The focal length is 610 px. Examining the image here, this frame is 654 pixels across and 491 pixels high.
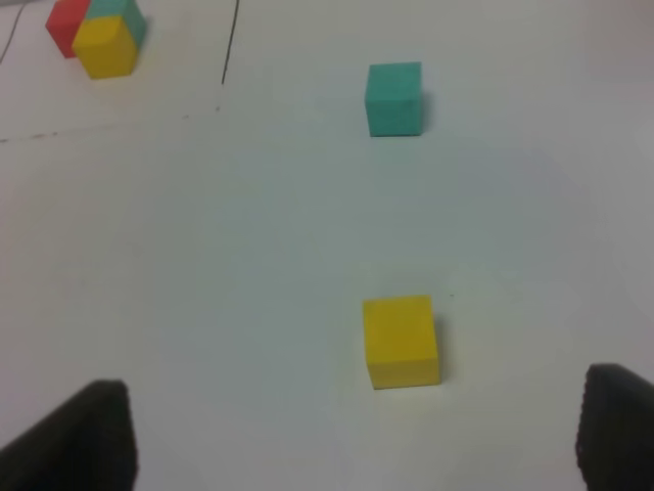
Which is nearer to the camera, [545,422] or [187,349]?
[545,422]

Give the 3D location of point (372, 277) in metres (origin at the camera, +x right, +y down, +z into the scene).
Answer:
(0.033, 0.019, 0.424)

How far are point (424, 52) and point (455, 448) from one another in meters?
0.358

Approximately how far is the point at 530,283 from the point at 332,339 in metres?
0.134

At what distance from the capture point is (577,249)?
41.2cm

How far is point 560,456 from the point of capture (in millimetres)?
337

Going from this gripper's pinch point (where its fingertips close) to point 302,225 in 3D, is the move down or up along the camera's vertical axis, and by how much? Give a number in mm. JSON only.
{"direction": "up", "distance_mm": 49}

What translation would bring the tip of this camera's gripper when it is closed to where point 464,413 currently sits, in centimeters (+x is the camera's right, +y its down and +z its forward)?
(7.6, 6.4, 23.9)

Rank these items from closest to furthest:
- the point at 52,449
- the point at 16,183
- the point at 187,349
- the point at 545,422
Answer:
the point at 52,449 → the point at 545,422 → the point at 187,349 → the point at 16,183

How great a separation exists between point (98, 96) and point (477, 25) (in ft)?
1.192

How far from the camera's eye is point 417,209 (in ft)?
1.488

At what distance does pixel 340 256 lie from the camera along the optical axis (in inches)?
17.31

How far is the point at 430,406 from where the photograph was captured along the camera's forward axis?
14.35 inches

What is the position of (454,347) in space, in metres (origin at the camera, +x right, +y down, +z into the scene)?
(0.081, 0.061, 0.384)

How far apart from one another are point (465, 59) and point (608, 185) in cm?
17.7

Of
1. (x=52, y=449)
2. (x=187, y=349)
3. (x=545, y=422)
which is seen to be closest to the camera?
(x=52, y=449)

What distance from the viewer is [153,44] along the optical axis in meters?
0.634

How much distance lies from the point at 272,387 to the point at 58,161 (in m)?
0.307

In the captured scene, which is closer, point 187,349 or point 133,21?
point 187,349

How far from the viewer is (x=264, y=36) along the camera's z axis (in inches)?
24.13

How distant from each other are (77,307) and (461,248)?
0.278 metres

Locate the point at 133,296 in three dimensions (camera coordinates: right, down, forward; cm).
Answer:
(-13.9, 3.4, 44.8)

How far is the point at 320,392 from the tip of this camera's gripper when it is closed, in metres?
0.267

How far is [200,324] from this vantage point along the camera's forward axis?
1.391 feet

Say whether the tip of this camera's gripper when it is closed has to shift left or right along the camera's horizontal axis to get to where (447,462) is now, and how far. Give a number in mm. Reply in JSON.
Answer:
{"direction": "right", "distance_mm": 63}

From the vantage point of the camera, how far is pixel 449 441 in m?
0.351
